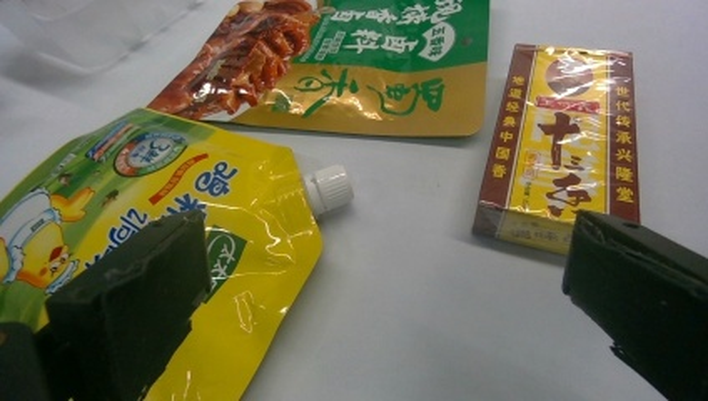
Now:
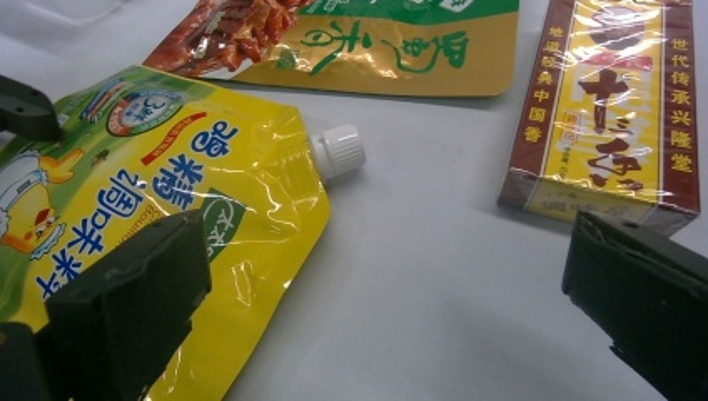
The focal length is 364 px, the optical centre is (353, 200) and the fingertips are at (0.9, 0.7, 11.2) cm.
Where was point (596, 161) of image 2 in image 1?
[553, 194]
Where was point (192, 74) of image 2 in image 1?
[194, 116]
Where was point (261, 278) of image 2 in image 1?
[260, 306]
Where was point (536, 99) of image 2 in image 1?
[502, 139]
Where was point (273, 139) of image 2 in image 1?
[269, 178]
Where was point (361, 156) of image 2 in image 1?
[349, 193]
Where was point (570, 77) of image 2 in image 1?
[531, 120]
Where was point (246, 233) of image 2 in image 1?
[246, 265]
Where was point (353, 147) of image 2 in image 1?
[342, 186]
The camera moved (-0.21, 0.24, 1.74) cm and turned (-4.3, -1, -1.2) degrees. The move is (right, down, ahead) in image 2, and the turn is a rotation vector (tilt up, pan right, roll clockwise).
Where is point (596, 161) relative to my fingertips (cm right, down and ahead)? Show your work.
Match in image 1: (553, 194)
Lens distortion: small
Corrected for the turn = (553, 194) rotated by (4.3, 1, 1.2) degrees = (562, 171)
Parallax in x = 562 - 596 = -34 px
Pixels from centre = 562 - 353 = 209 px
Depth = (focal length * move right - pixels from centre * move ahead) / parallax = (364 * (-0.21) - 209 * 1.74) / (-34) = (-76.44 - 363.66) / (-34) = -440.1 / (-34) = 12.9 cm
Right of the camera = (x - centre x) * depth / focal length = (596 - 353) * 12.9 / 364 = 8.6 cm
Down from the camera = (y - centre y) * depth / focal length = (161 - 200) * 12.9 / 364 = -1.4 cm
Offset = (right, down, depth) - fingertips = (8.6, -1.4, 12.9) - (0.9, 0.7, 11.2) = (7.7, -2.1, 1.7) cm
Is that point where the fingertips would close? no
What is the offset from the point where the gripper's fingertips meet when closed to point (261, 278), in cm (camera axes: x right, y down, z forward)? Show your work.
Match in image 1: (260, 306)
Lens distortion: small
Corrected for the turn = (260, 306) rotated by (4.3, 1, 1.2) degrees = (267, 275)
Parallax in x = 267 - 261 = 6 px, too small to triangulate
Depth by eye: about 13.9 cm
Right of the camera = (x - centre x) * depth / focal length = (261 - 353) * 13.9 / 364 = -3.5 cm
Down from the camera = (y - centre y) * depth / focal length = (278 - 200) * 13.9 / 364 = 3.0 cm
Offset = (right, down, depth) - fingertips = (-3.5, 3.0, 13.9) - (0.9, 0.7, 11.2) = (-4.4, 2.3, 2.7) cm
Is that point where the fingertips would close? no
